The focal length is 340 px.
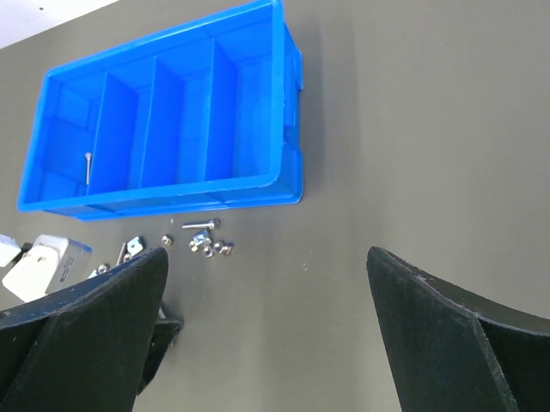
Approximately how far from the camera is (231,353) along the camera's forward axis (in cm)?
35.2

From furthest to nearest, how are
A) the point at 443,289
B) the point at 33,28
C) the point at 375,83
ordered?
the point at 33,28
the point at 375,83
the point at 443,289

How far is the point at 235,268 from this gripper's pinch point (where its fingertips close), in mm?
233

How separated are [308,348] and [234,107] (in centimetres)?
28.7

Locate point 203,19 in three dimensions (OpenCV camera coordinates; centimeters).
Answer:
(-7.8, -20.6, 36.3)

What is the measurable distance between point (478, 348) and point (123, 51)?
18.05 inches

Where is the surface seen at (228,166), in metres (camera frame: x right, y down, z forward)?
(-0.054, -0.050, 0.391)

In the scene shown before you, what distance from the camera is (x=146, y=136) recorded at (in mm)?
388

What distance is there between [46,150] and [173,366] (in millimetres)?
321

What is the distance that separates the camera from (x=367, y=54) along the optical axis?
14.73 inches

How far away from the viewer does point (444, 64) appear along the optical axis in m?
0.339

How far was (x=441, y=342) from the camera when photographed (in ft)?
0.272

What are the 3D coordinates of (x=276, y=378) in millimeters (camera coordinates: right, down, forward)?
(1, 167, 329)

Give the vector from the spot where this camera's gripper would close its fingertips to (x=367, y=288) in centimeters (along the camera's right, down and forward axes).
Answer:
(9.1, 5.5, 16.8)

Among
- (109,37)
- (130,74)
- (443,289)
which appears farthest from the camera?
(109,37)

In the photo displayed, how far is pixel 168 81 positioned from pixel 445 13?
329 millimetres

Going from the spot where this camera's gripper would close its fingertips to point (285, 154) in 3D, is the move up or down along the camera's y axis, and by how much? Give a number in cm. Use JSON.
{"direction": "up", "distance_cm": 6.9}

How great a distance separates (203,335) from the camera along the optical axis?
1.211 ft

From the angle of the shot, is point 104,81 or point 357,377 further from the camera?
point 104,81

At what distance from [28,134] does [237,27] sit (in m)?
0.451

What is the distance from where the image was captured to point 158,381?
37.7 centimetres

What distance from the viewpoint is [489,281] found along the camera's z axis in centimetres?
28.2

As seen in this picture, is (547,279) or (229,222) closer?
(547,279)

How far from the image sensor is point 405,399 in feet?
0.351

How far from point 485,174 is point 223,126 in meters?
0.272

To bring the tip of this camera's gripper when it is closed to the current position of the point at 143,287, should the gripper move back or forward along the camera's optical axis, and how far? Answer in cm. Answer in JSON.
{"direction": "back", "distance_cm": 2.6}

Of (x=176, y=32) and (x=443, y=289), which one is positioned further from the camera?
(x=176, y=32)
